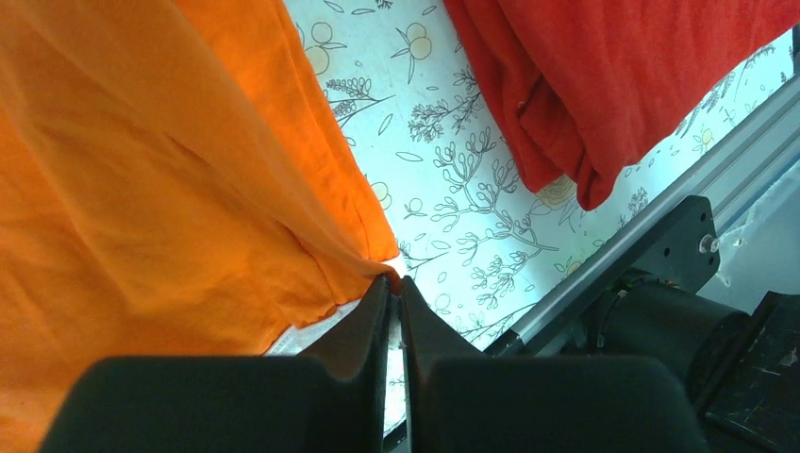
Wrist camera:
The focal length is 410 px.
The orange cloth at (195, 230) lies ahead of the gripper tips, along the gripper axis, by 10mm.
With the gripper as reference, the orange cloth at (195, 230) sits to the left.
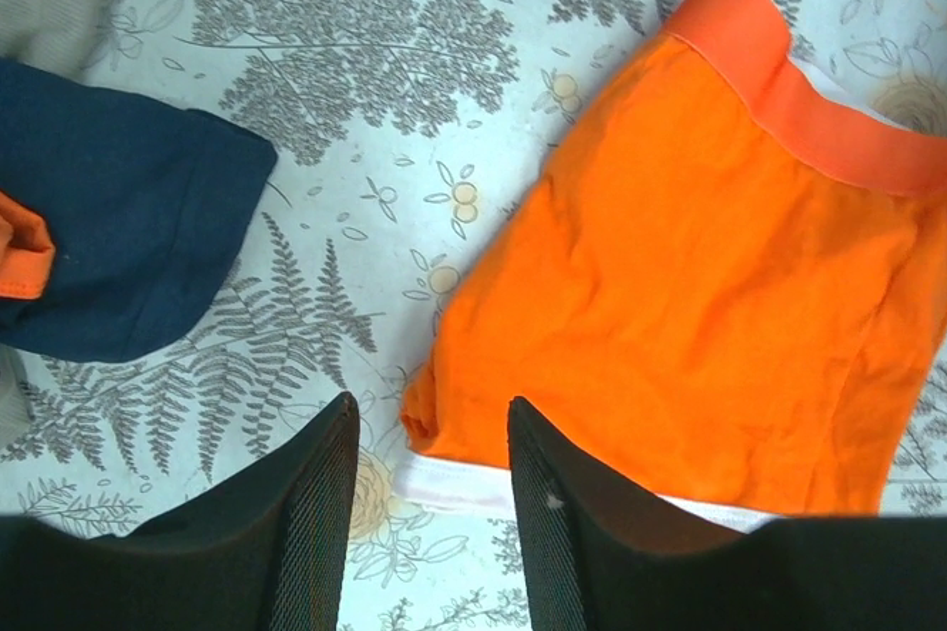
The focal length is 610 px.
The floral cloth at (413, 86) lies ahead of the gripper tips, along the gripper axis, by 156mm.
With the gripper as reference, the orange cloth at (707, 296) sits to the right.
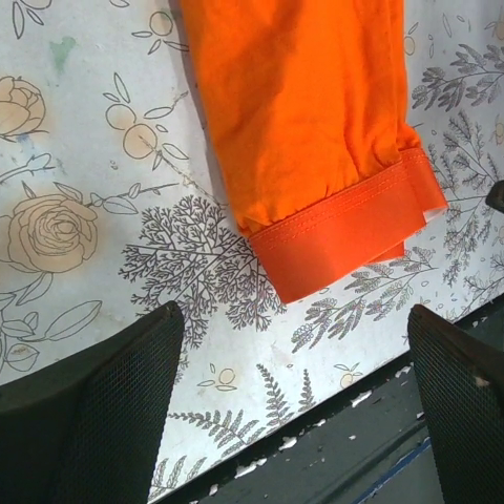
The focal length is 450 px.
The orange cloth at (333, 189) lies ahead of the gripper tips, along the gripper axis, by 53mm.
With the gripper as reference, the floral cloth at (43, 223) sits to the left.
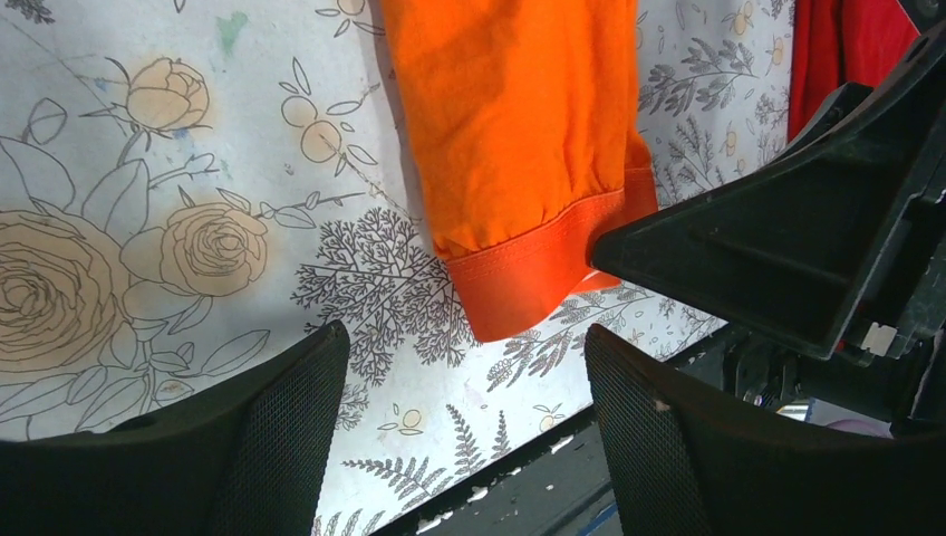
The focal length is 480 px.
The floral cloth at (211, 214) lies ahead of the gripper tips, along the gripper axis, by 13mm.
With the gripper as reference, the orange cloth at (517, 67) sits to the right.
